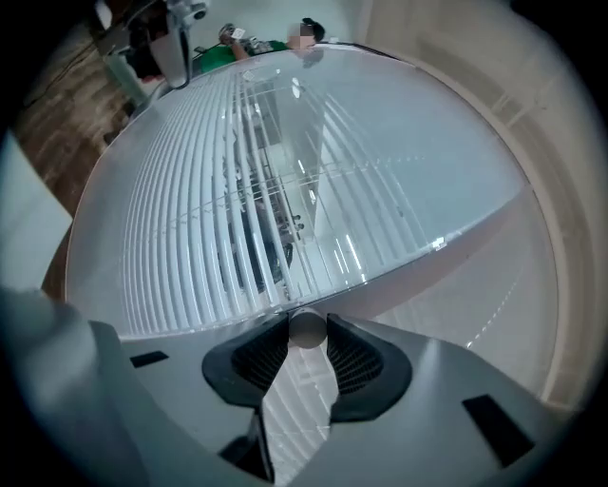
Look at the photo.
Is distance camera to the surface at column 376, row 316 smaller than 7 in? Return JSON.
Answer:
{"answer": true}
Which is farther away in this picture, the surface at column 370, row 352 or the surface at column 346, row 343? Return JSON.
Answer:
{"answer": "surface at column 346, row 343"}
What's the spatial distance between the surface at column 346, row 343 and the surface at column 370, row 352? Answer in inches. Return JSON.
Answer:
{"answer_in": 0.9}
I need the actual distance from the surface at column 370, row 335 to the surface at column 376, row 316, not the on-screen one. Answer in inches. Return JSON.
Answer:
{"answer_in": 2.1}
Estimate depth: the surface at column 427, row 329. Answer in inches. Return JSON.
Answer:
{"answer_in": 4.2}
